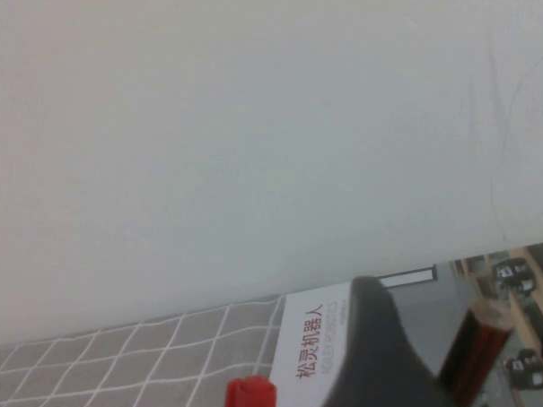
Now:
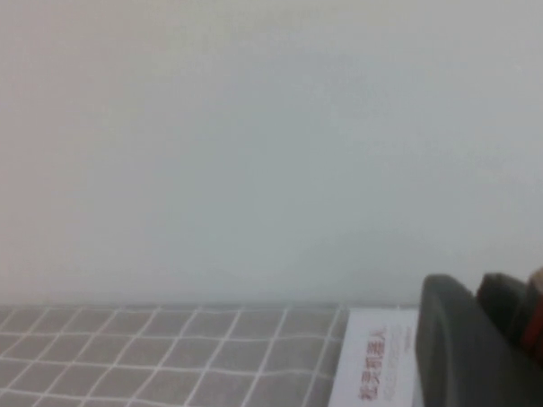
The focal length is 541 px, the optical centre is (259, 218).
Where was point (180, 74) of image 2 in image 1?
[76, 76]
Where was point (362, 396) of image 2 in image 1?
[299, 375]
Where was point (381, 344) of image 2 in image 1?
[318, 320]
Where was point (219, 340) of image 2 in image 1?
[160, 350]
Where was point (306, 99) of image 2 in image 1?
[207, 83]
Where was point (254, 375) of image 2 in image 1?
[196, 378]
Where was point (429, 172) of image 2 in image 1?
[342, 139]
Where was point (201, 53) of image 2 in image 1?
[93, 50]
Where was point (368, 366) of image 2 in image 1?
[305, 344]
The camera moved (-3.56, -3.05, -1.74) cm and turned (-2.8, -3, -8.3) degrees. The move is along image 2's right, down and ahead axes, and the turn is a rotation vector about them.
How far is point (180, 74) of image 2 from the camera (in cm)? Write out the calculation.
Match in image 1: (76, 76)
Lens distortion: small
With the camera's turn undone = (76, 76) rotated by (2.8, 3, 8.3) degrees = (129, 27)
Disparity in x = 129 - 180 = -51 px
Pixels from centre = 129 - 259 = -130 px
Depth = (focal length * move right - pixels from centre * move ahead) / disparity = (541 * (-3.56) - (-130) * (-1.74)) / (-51) = (-1925.96 - 226.2) / (-51) = -2152.16 / (-51) = 42.2 cm
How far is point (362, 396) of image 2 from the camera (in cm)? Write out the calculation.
Match in image 1: (299, 375)
Lens distortion: small
With the camera's turn undone = (299, 375) rotated by (2.8, 3, 8.3) degrees = (306, 353)
Disparity in x = 306 - 362 = -56 px
Pixels from centre = 306 - 259 = 47 px
Depth = (focal length * move right - pixels from centre * move ahead) / disparity = (541 * (-3.56) - 47 * (-1.74)) / (-56) = (-1925.96 - (-81.78)) / (-56) = -1844.18 / (-56) = 32.9 cm
